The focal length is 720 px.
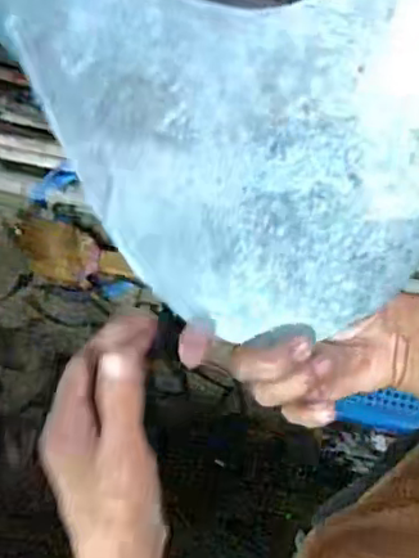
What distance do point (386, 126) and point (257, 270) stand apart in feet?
0.339

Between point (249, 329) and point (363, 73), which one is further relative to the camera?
point (249, 329)

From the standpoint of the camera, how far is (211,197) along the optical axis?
397mm

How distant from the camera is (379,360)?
0.420 m

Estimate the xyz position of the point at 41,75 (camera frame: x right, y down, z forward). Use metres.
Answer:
(-0.084, -0.103, 0.391)

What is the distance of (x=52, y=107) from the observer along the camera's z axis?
396 millimetres

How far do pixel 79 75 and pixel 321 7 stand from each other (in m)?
0.130

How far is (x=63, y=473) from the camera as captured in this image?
15.33 inches

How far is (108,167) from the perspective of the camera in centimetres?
40.1

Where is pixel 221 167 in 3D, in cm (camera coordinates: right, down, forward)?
(0.8, -5.9, 39.3)

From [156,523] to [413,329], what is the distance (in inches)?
7.28

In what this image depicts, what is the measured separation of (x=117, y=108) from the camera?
0.393 m

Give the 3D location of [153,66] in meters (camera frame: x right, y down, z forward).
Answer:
(-0.027, -0.109, 0.385)

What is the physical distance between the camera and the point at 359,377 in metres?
0.423

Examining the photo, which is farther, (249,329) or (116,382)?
(249,329)

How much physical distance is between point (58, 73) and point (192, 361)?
0.166 m

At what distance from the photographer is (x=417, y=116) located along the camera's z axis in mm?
371

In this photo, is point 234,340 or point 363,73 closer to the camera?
point 363,73

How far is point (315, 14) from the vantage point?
0.374 meters

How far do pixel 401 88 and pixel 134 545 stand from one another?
277 millimetres

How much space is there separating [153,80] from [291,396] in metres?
0.188
